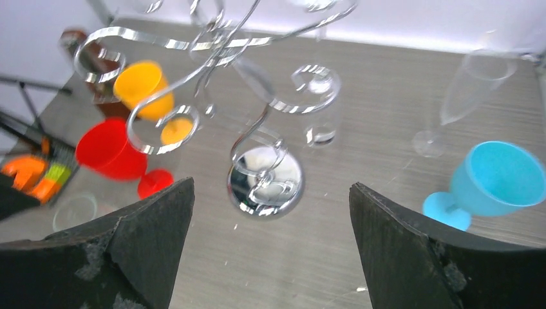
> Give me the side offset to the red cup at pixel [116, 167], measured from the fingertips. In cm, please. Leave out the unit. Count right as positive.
-23.1
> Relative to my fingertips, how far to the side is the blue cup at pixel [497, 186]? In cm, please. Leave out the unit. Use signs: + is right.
+30.8
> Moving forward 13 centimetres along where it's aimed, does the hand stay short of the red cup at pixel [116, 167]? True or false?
true
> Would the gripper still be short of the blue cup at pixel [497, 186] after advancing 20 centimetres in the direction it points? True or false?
false
